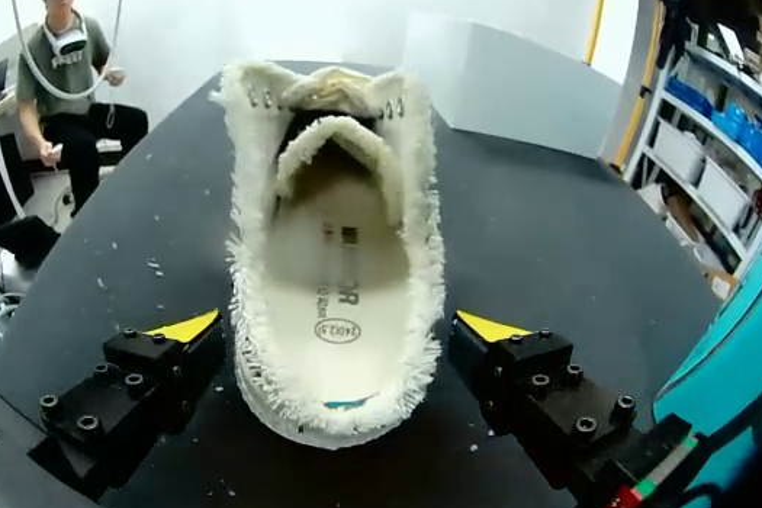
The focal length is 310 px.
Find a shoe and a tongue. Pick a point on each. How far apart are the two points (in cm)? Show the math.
Shoe: pixel (334, 247), depth ≈ 13.9 cm
Tongue: pixel (344, 131), depth ≈ 12.3 cm
Difference across the image ≈ 4.9 cm
Depth difference = 13.9 - 12.3 = 1.6 cm
Distance = √(difference across the image² + depth difference²) = √(4.9² + 1.6²) = 5.2 cm
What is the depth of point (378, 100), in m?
0.16
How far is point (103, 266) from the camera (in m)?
0.14
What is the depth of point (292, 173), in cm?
13.0
